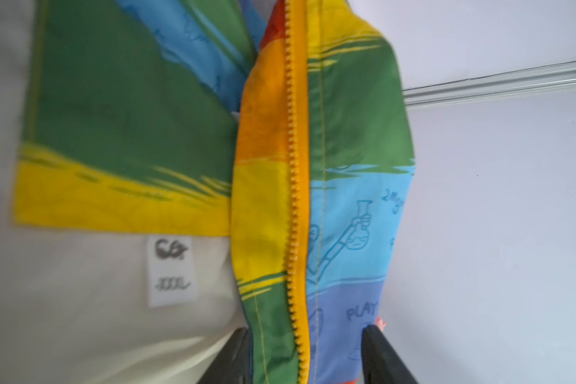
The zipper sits 8.7 centimetres from the camera.
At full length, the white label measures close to 2.1 centimetres.
